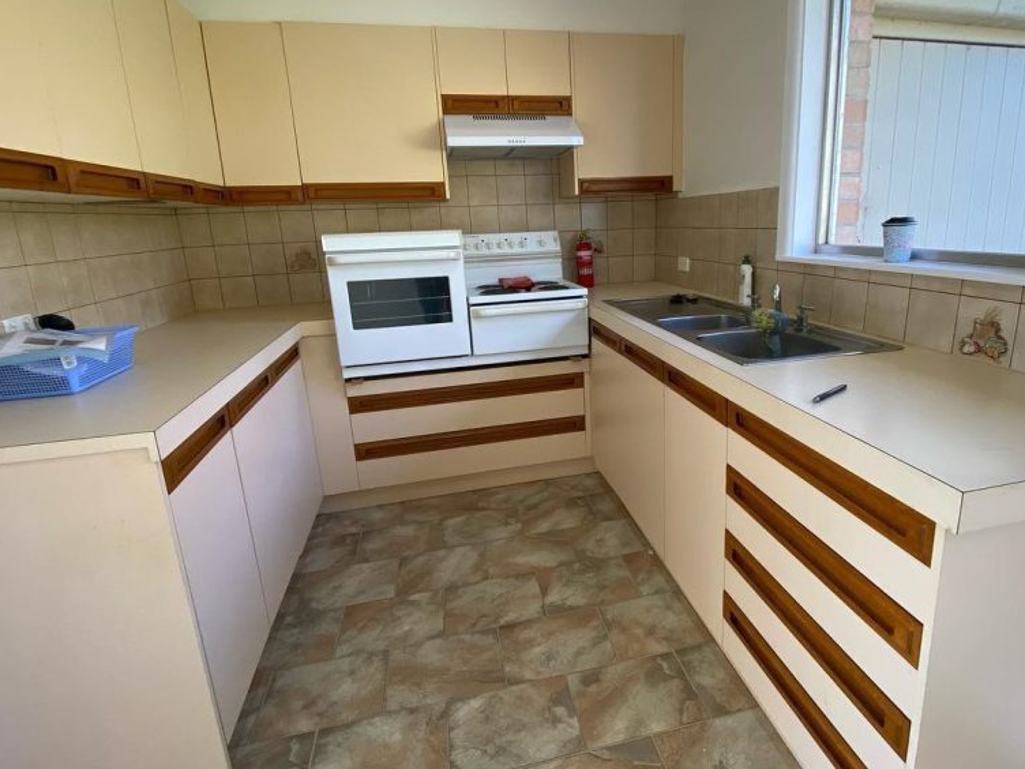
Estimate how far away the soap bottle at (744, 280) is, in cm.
221.1
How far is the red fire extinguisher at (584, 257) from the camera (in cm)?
296.9
